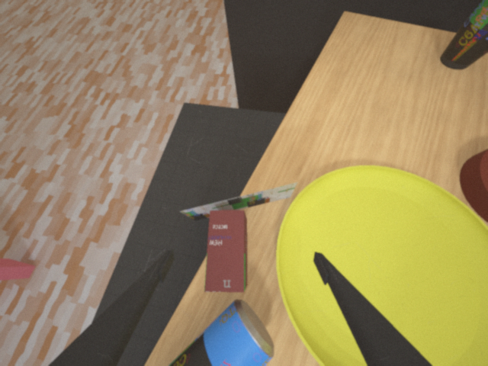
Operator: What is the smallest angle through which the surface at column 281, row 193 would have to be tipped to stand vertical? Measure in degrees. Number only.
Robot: 0
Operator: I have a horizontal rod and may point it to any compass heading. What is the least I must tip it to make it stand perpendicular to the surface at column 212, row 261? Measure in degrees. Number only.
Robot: 90
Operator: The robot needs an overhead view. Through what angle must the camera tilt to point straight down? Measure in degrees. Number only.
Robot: 22
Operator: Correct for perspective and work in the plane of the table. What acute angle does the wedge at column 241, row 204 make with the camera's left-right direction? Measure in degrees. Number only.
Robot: 13
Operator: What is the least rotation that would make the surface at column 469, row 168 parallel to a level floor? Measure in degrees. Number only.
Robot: 89
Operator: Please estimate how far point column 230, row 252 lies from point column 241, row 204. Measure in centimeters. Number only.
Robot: 6
